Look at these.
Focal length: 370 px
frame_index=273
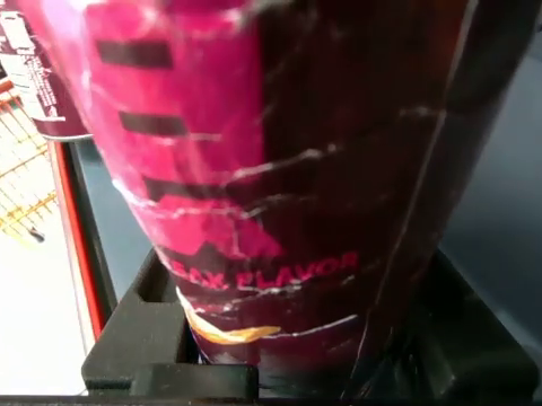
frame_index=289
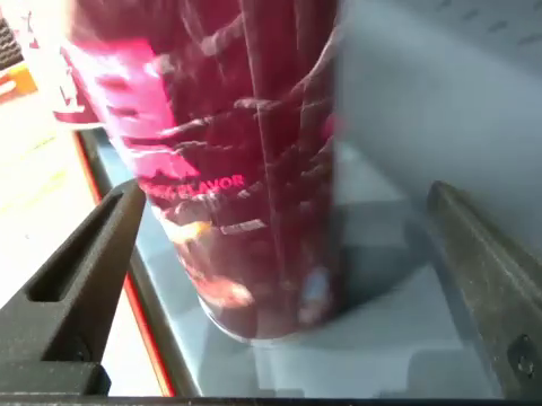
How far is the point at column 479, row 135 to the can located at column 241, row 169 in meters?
0.205 meters

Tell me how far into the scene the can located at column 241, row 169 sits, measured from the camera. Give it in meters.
0.092 meters

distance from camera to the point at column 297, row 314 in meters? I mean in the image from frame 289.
0.151 meters

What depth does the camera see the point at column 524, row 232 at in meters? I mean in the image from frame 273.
0.174 meters

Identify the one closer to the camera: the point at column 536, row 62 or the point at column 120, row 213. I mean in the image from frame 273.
the point at column 120, row 213

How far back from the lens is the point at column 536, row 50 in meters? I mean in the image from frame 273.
0.239 meters

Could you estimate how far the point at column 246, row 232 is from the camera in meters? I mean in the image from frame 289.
0.109 meters

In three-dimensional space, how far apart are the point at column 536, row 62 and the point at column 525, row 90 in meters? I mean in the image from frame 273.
0.029 meters

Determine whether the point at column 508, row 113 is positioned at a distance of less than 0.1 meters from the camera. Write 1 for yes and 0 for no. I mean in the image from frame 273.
0

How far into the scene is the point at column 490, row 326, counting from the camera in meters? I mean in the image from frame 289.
0.092 meters

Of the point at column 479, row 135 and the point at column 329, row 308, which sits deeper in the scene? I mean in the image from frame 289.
the point at column 479, row 135

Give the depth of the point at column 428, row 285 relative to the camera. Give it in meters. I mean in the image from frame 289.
0.182 meters

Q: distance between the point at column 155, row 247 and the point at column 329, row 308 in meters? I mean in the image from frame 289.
0.103 meters

